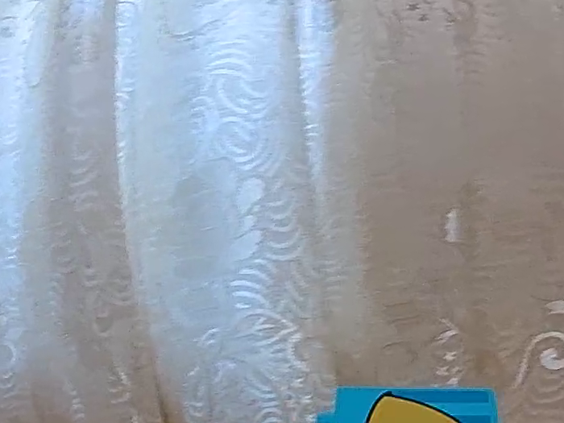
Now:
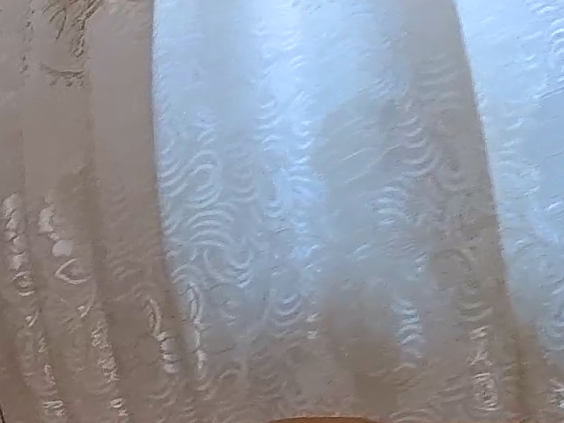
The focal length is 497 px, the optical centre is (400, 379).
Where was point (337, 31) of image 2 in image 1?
[33, 130]
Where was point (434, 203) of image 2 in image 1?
[78, 297]
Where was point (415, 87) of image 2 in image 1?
[66, 188]
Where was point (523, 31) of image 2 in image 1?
[163, 116]
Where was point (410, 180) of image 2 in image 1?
[63, 277]
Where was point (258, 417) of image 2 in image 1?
out of view
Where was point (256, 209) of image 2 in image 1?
out of view
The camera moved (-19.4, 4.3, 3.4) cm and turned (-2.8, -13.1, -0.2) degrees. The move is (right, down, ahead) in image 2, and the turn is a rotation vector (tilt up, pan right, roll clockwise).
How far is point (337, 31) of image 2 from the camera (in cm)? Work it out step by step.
Same point in image 1: (33, 130)
Lens distortion: too large to triangulate
Estimated depth ≈ 32.5 cm
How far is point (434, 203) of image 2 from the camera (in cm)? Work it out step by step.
Same point in image 1: (78, 297)
Lens distortion: too large to triangulate
Estimated depth ≈ 33.4 cm
